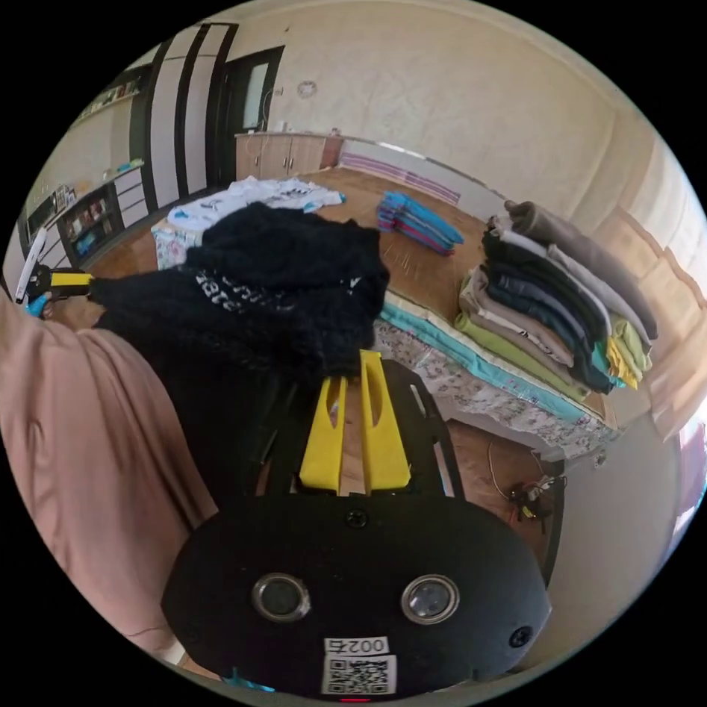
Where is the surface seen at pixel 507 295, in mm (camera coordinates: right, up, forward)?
(375, 142, 415)

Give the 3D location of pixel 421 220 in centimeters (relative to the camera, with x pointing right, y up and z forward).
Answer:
(30.6, 60.0, 80.2)

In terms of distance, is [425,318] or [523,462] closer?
[425,318]

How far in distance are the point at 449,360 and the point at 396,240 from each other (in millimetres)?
568

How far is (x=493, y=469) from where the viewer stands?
0.97 meters

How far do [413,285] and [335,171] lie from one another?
6.988ft

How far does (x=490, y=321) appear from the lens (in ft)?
1.74

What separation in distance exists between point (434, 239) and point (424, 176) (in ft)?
6.30

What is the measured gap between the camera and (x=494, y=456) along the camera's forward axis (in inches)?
40.51

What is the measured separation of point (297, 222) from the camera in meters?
0.62

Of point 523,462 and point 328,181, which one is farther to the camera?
point 328,181

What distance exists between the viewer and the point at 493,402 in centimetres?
69.7

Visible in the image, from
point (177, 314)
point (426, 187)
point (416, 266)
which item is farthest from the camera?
point (426, 187)

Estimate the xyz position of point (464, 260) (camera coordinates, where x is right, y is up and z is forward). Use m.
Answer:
(0.575, 0.480, 0.929)

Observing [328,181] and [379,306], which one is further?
[328,181]

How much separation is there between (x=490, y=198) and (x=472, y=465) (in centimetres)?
277.1

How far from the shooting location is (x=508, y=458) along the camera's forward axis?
1036mm

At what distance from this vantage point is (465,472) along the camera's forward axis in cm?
93.5

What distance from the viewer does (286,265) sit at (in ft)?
1.62

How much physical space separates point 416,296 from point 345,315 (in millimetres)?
297

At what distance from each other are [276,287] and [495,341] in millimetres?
640

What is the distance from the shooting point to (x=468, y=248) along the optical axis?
1.09 meters

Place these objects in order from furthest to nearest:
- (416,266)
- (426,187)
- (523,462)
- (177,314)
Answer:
(426,187), (523,462), (416,266), (177,314)
